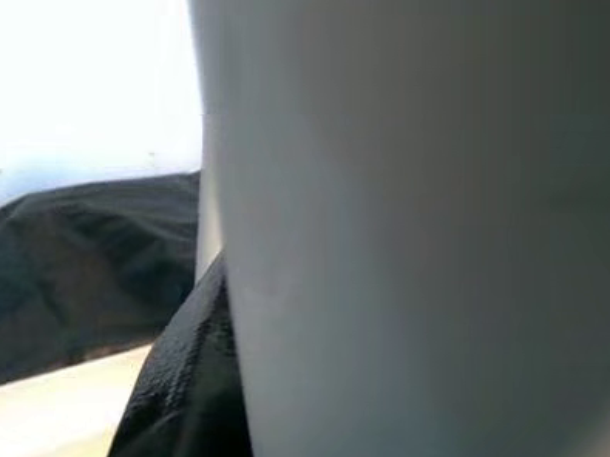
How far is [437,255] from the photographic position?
0.049 metres

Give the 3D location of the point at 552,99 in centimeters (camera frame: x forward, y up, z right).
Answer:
(4.1, 0.9, 1.7)

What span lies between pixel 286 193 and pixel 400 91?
1.5 cm

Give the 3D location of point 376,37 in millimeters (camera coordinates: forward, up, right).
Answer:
(43, 14, 5)

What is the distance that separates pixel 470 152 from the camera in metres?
0.044

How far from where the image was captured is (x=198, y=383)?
0.065 meters

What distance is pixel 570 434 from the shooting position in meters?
0.055

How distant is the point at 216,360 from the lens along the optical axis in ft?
0.222

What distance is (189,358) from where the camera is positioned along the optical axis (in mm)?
68

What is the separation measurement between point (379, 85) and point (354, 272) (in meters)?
0.016

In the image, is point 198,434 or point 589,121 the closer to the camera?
point 589,121

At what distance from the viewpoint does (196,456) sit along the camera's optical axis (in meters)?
0.061

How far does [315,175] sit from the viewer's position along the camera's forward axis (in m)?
0.051

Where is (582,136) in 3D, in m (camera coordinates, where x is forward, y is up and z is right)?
(0.042, 0.006, 0.019)

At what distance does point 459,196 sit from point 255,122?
0.75 inches

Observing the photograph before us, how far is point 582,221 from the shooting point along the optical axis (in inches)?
1.77

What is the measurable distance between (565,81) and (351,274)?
0.023 meters
